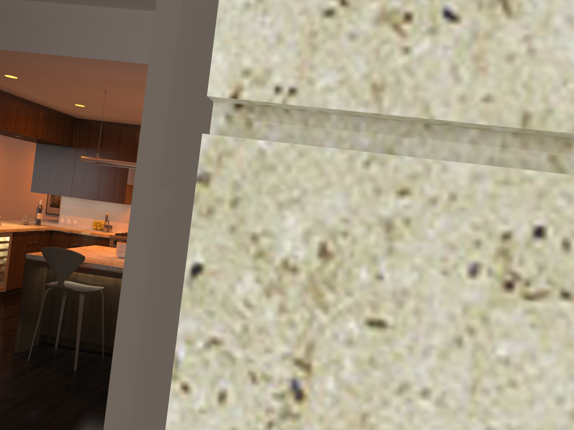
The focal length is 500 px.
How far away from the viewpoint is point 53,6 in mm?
3914

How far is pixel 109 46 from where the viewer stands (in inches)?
152

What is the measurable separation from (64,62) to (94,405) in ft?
9.02

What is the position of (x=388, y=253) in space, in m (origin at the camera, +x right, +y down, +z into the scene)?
(0.05, 0.02, 0.24)

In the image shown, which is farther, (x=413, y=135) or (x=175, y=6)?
(x=175, y=6)

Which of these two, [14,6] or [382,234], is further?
[14,6]

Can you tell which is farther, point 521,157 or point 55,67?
point 55,67

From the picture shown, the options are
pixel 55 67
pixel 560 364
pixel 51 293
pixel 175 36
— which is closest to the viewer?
pixel 560 364

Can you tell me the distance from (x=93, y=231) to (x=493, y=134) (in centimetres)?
778

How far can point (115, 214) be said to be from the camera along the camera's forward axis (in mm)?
7864

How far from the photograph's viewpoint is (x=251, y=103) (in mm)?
256

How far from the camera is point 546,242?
0.23m

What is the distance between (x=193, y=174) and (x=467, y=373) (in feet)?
0.67

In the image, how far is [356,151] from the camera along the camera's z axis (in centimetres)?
24

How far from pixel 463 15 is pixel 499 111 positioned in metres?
0.05

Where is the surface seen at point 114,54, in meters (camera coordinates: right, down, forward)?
(-1.34, -1.25, 3.86)

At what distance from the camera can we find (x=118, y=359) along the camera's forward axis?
337 millimetres

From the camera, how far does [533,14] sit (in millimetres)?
233

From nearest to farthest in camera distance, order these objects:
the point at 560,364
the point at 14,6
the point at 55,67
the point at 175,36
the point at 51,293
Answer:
the point at 560,364
the point at 175,36
the point at 14,6
the point at 55,67
the point at 51,293

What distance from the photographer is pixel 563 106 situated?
23 cm

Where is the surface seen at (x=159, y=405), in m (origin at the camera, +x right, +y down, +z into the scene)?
(-0.09, 0.13, 0.33)

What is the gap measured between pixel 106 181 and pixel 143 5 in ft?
14.2

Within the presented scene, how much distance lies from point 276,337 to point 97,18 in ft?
13.9
